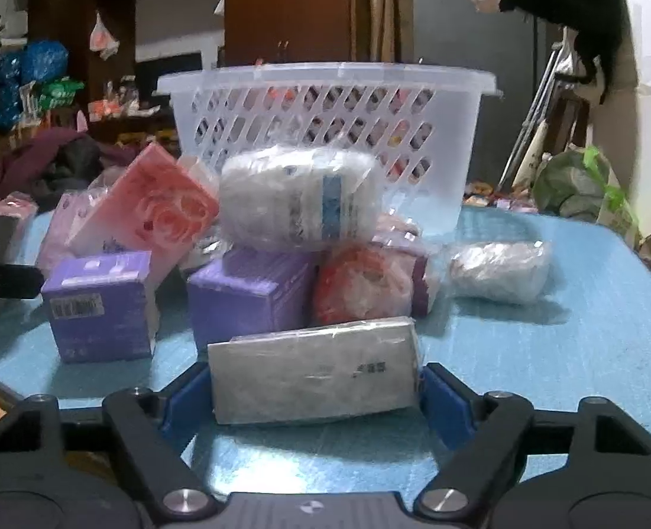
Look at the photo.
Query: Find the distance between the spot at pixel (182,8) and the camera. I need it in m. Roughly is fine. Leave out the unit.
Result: 2.87
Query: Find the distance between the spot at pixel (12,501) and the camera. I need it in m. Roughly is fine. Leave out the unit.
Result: 0.05
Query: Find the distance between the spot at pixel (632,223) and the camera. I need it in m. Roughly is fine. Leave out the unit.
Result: 0.83
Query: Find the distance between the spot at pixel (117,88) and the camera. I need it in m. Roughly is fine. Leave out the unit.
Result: 3.02
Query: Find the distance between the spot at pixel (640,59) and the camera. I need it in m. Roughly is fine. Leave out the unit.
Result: 0.90
